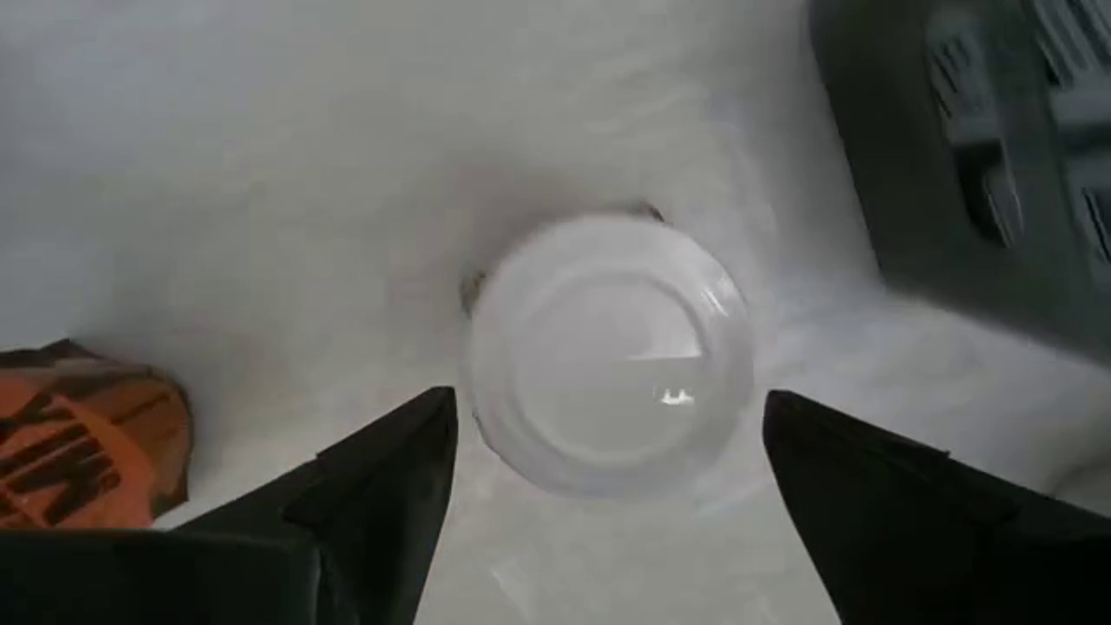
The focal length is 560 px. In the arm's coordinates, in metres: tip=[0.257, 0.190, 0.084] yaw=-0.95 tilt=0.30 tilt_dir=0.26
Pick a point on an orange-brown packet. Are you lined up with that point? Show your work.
Orange-brown packet: pixel (78, 452)
Going straight down, the gripper lands at: (567, 350)
Gap right in the image ≈ -0.134 m
Gap up in the image ≈ -0.019 m
Image right, in the arm's axes = (cos(yaw), sin(yaw)) = (cos(-0.95), sin(-0.95)) = (0.582, -0.813)
Image up, in the arm's axes = (-sin(yaw), cos(yaw)) = (0.813, 0.582)
Move = gap right × image right + gap up × image up = -0.134 × (0.582, -0.813) + (-0.019) × (0.813, 0.582) = (-0.093, 0.098) m
New position = tip + move = (0.257, 0.190) + (-0.093, 0.098) = (0.164, 0.288) m
Length of the move = √((-0.093)² + 0.098²) = 0.135 m
Lined up (within 0.02 m)? 0.135 ≥ 0.02, so no
